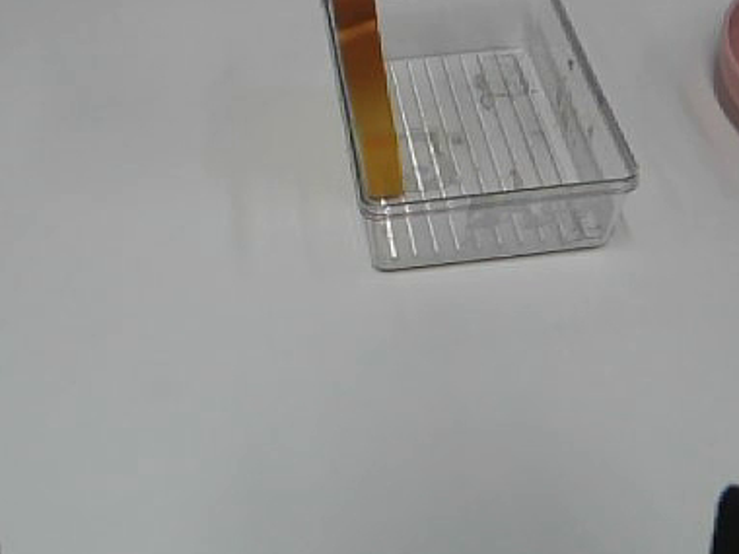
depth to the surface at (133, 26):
0.632 m
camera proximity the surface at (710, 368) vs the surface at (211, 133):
the surface at (710, 368)
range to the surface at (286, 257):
0.493 m
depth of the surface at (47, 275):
0.486 m
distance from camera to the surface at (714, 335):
0.455 m
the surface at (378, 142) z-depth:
0.488 m
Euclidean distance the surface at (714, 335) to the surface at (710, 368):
0.020 m
